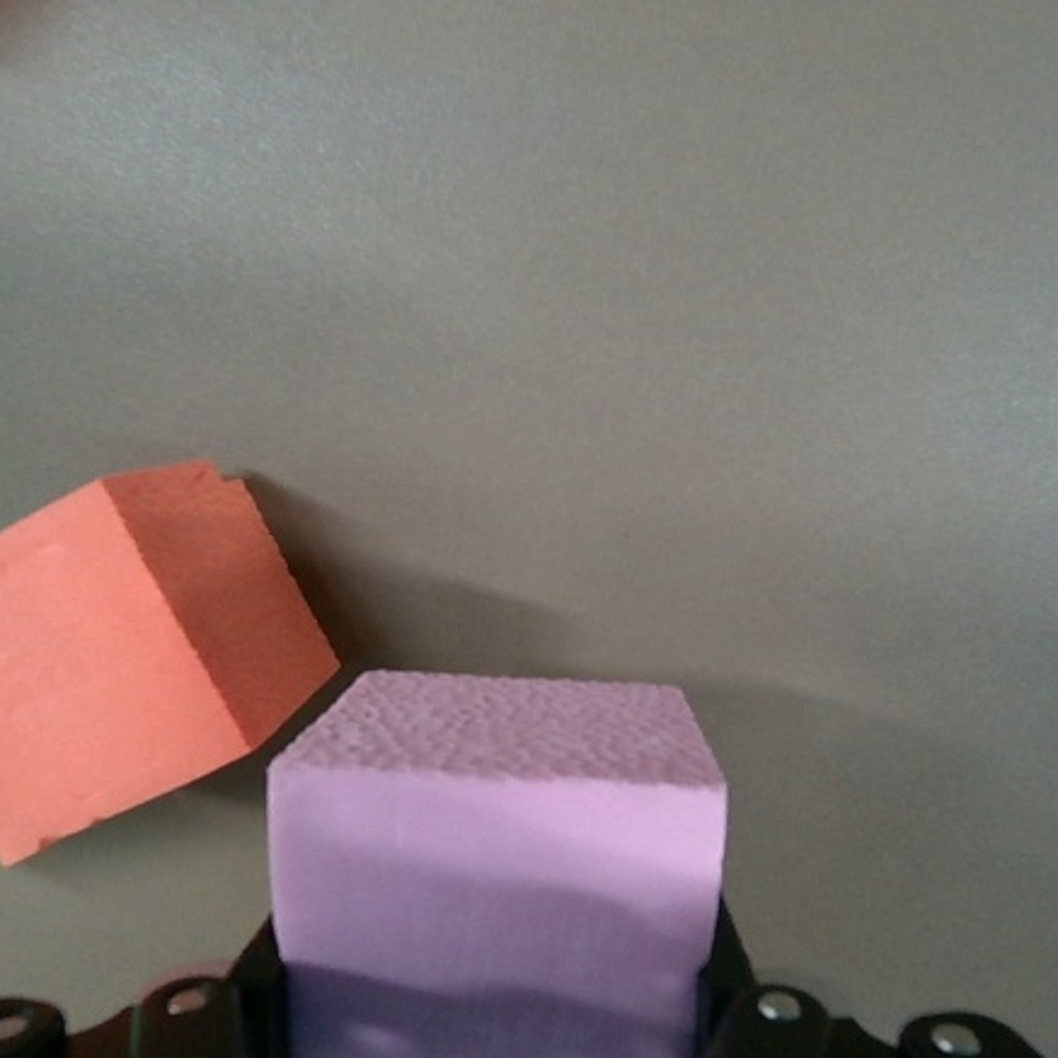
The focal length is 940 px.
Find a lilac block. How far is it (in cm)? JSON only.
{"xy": [497, 846], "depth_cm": 11.7}
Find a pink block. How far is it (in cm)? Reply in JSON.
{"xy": [119, 642], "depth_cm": 17.7}
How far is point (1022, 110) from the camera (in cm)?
19.6
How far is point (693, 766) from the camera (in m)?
0.125
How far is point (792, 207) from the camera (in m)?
0.205
